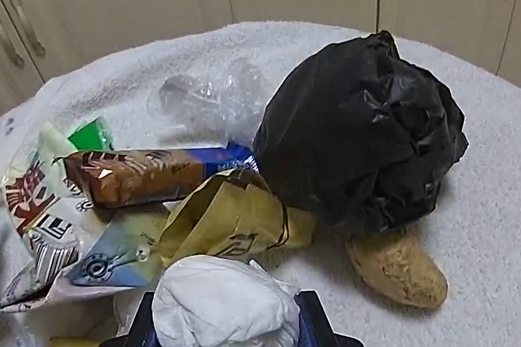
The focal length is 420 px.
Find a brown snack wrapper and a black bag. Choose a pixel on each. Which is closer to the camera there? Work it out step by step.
Brown snack wrapper: pixel (141, 175), depth ≈ 15.3 cm
Black bag: pixel (362, 137), depth ≈ 12.6 cm
Compare the depths: 12.6 < 15.3
Answer: black bag
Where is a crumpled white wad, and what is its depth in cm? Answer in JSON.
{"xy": [226, 328], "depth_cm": 10.4}
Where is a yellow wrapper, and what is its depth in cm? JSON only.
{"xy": [236, 226], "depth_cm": 14.3}
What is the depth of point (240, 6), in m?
0.835
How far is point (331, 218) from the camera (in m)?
0.143
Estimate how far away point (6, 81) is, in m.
0.722
